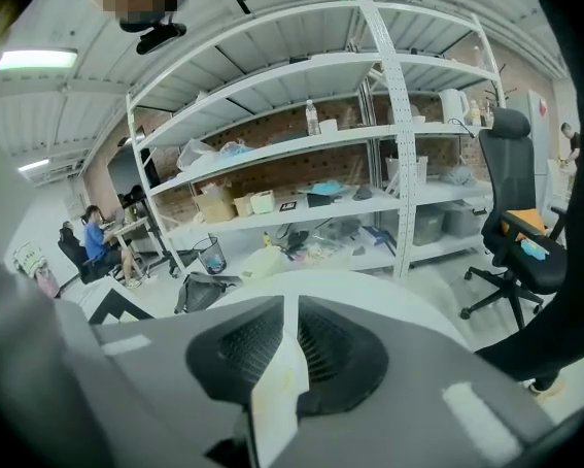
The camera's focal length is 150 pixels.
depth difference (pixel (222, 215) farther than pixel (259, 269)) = 0.23 m
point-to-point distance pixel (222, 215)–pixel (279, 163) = 0.72 m
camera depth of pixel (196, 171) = 0.88 m
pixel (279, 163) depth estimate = 1.36 m
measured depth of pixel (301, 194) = 1.39 m
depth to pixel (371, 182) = 1.24 m
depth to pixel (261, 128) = 1.23 m
